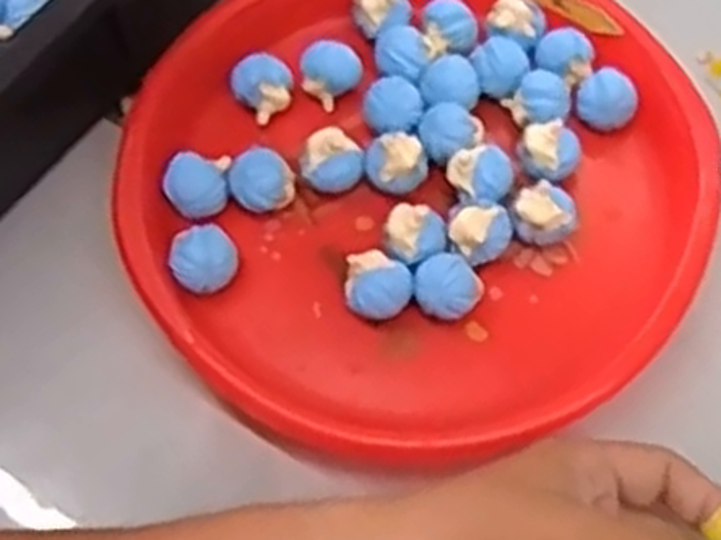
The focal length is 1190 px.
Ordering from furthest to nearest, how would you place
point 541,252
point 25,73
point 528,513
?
point 541,252 > point 25,73 > point 528,513

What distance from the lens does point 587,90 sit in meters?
0.539

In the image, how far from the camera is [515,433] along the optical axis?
0.460 metres

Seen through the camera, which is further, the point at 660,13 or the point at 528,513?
the point at 660,13

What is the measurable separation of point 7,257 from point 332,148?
14.9 centimetres

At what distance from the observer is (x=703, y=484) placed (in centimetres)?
43.1

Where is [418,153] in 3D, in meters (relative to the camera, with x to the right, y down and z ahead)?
(0.026, -0.052, 0.524)

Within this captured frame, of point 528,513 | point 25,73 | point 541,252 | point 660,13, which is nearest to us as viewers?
point 528,513

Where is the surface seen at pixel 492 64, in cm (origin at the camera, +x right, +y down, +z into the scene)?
(6.1, -9.6, 54.7)

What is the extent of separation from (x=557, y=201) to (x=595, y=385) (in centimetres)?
9.0

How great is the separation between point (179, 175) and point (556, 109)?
0.561 ft

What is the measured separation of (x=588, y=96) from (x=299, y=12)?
144 millimetres

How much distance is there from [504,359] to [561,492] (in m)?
0.103

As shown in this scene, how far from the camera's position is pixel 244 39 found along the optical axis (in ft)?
1.835

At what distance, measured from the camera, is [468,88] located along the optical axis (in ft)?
1.788

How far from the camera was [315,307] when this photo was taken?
1.695ft

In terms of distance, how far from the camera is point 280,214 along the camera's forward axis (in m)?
0.537

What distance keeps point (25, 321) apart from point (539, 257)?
226 millimetres

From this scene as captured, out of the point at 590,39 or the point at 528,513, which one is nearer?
the point at 528,513

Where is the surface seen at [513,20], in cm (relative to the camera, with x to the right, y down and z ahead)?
(7.2, -11.8, 55.4)

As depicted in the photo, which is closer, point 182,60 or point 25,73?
point 25,73

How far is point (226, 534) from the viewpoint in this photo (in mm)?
404

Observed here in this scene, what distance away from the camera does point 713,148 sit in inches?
19.82
